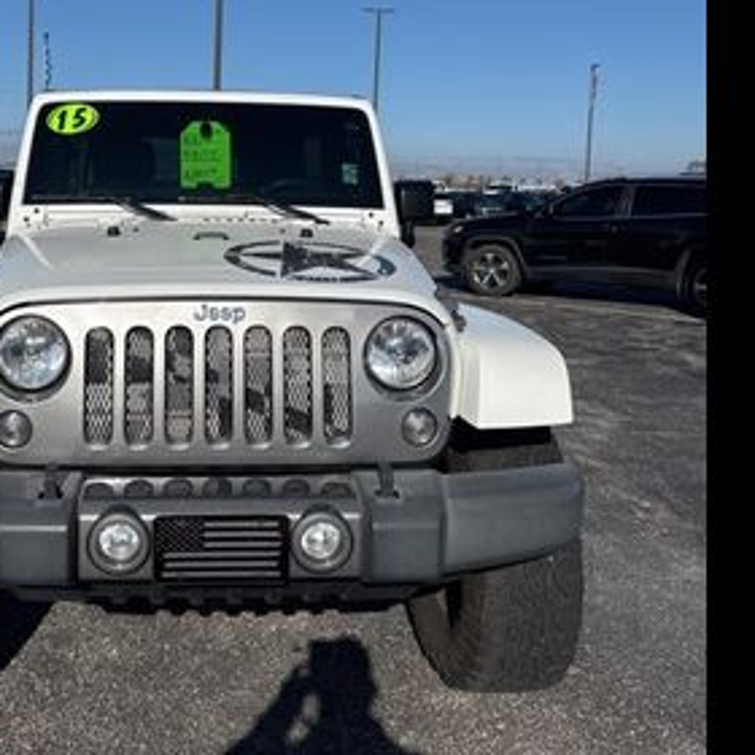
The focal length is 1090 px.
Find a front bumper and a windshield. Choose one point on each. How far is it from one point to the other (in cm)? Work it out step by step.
Front bumper: at (57, 527), depth ≈ 289.9 cm
Windshield: at (203, 155), depth ≈ 456.3 cm
Difference across the image ≈ 117.3 cm
Depth difference = 456.3 − 289.9 = 166.4 cm
Total distance = √(difference across the image² + depth difference²) = √(117.3² + 166.4²) = 203.6 cm
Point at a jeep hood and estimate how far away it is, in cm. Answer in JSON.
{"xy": [208, 262], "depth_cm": 355.5}
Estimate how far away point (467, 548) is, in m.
2.966
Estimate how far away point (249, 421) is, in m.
3.188
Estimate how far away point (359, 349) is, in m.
3.229
